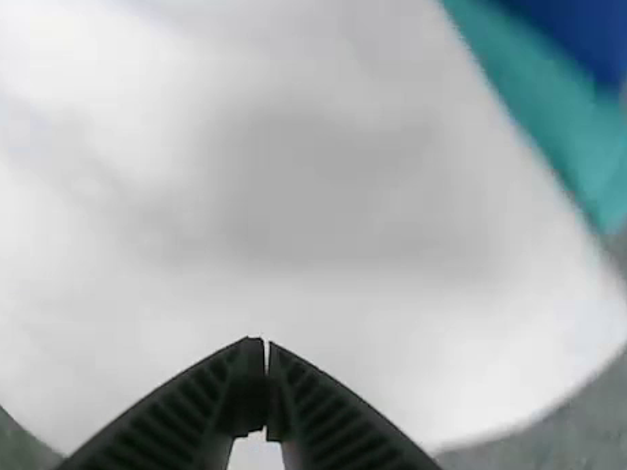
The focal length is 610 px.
Point column 8, row 113 vs point column 181, row 384: is the first one farther from the camera? Yes.
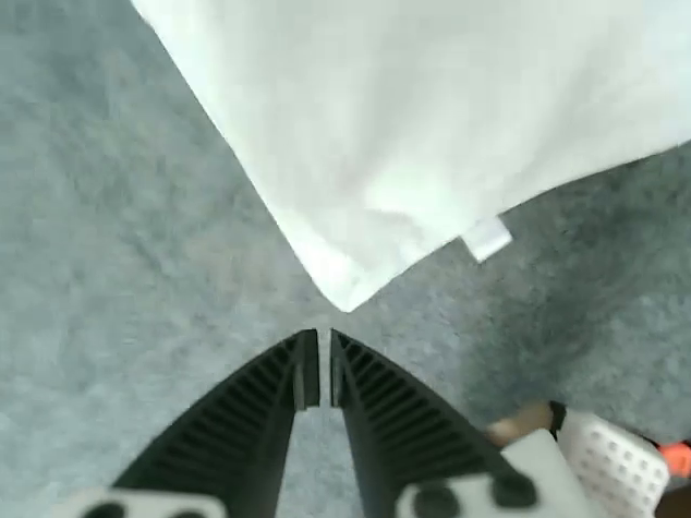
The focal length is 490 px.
Point column 262, row 388 vs the small label located at column 489, row 238: is the first one farther from the camera? No.
